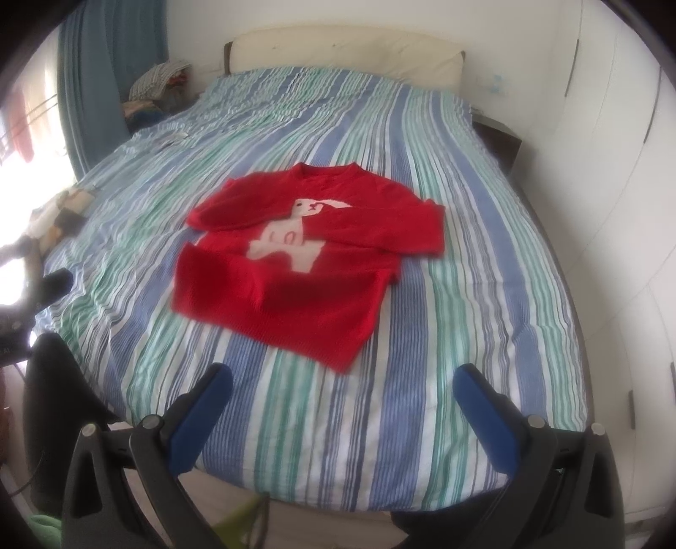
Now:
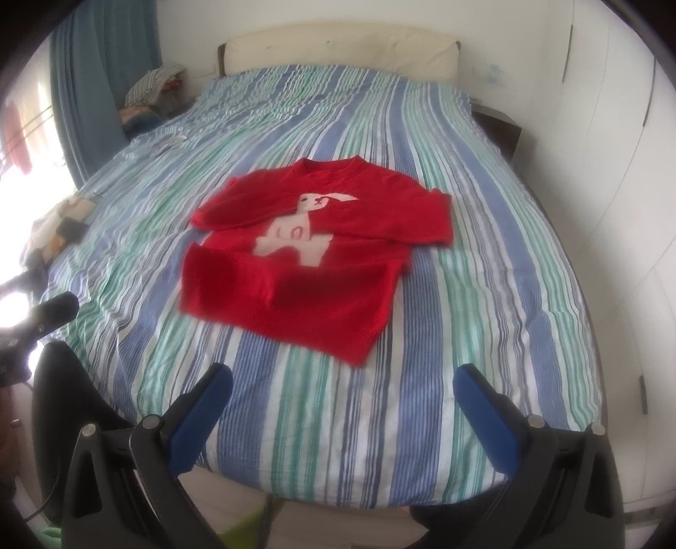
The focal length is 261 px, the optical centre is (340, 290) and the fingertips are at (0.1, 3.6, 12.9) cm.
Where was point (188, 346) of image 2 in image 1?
[178, 345]
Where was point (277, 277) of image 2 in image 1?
[268, 281]
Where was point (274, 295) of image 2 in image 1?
[264, 299]
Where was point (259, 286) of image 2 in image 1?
[250, 289]
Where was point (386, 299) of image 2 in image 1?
[374, 307]
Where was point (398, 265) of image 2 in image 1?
[387, 275]
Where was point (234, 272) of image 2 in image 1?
[226, 274]
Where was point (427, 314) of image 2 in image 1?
[413, 323]
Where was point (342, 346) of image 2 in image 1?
[328, 352]
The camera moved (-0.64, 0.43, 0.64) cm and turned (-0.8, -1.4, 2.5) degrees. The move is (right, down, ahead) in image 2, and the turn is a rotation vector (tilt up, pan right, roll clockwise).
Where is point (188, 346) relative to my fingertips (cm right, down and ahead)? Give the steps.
In image 1: (178, 345)
Lens distortion: too large to triangulate
Depth ≈ 29.0 cm
Right of the camera ≈ -19.6 cm
Down from the camera ≈ 7.2 cm
From the fingertips = (right, down, depth) - fingertips = (-19.6, 7.2, 29.0) - (0.1, 3.6, 12.9) = (-19.7, 3.6, 16.1) cm
Between the fingers? no
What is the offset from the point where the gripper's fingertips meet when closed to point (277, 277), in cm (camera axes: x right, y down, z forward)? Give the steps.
In image 1: (268, 281)
Lens distortion: small
Corrected for the turn = (268, 281) rotated by (0.8, 1.4, -2.5) degrees = (274, 280)
Parallax in x = 274 - 277 = -3 px, too small to triangulate
Depth ≈ 31.8 cm
Right of the camera ≈ -7.9 cm
Down from the camera ≈ -1.7 cm
From the fingertips = (right, down, depth) - fingertips = (-7.9, -1.7, 31.8) - (0.1, 3.6, 12.9) = (-8.0, -5.3, 18.9) cm
Between the fingers? no
